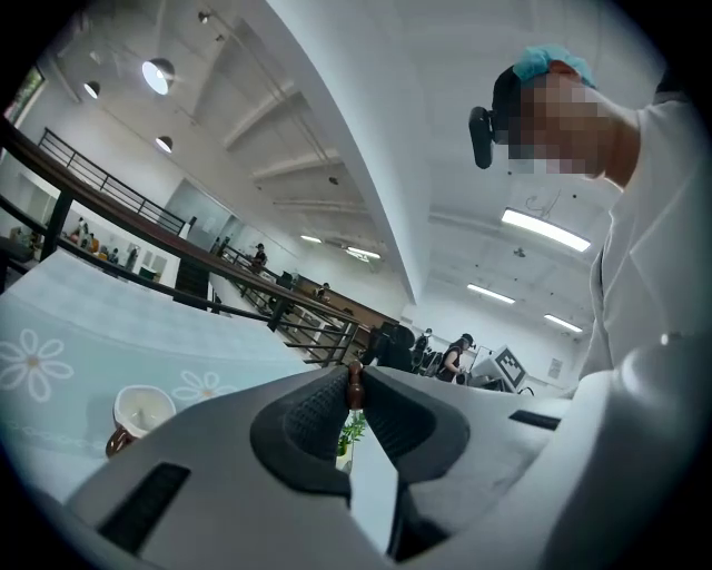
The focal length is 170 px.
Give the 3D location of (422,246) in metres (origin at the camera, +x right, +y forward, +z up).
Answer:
(1.477, 3.521, 0.823)

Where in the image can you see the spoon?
(354, 387)

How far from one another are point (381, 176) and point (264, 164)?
4837 millimetres

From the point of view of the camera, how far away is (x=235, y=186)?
15.317ft

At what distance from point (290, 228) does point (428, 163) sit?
590.3 centimetres

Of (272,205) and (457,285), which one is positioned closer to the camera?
(457,285)

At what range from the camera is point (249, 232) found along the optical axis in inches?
240.50

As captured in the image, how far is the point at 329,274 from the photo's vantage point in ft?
21.470

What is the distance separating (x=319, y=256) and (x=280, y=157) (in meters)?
3.875

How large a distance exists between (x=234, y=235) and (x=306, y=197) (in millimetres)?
3558

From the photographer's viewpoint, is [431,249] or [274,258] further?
[274,258]

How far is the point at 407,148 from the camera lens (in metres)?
1.706

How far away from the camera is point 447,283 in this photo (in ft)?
17.027

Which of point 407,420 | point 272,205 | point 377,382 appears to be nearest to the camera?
point 407,420

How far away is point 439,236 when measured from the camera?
11.934ft

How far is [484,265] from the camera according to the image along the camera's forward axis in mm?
3656

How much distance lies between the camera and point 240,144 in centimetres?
347.4

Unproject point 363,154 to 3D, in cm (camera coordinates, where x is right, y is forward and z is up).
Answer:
(6.7, 119.5, 107.9)
